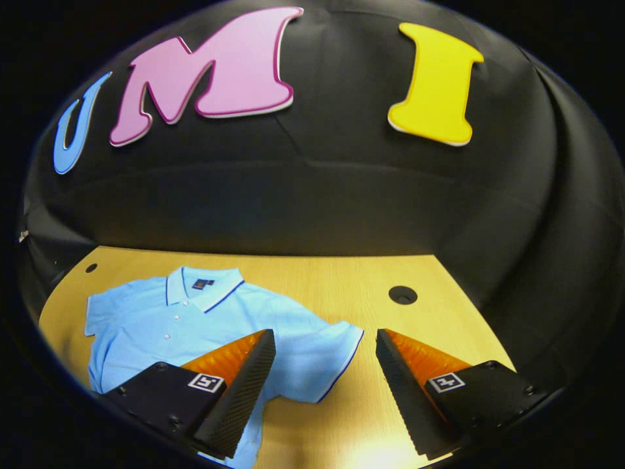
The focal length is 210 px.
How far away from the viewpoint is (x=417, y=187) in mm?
334

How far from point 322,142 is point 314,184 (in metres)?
0.080

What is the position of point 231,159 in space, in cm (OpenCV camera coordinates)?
(-13.0, -13.6, 29.5)

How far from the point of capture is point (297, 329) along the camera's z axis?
264 mm

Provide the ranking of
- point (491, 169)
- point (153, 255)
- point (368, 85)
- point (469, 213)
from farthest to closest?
1. point (153, 255)
2. point (469, 213)
3. point (491, 169)
4. point (368, 85)

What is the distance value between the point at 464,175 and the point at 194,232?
57.0cm

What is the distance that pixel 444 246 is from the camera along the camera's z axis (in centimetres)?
42.8

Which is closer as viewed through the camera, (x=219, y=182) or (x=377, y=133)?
(x=377, y=133)

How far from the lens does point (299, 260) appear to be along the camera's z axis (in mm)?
445

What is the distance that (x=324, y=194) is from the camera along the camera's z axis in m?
0.348

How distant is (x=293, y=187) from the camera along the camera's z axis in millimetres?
338

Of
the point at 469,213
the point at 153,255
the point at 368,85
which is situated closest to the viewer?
the point at 368,85

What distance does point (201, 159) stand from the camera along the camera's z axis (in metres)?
0.288

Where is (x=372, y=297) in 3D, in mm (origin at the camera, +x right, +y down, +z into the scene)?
(101, 122, 332)

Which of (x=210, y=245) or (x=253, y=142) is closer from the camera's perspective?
(x=253, y=142)

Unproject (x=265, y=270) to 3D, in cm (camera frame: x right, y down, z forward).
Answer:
(-9.7, 8.2, 41.4)

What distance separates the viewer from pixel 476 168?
29.5 cm

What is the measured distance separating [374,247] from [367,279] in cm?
9.3

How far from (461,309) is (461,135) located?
0.350 meters

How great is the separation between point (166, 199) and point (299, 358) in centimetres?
39.0

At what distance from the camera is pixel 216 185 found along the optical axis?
1.070 feet

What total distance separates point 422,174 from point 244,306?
399 mm

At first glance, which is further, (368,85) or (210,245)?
(210,245)
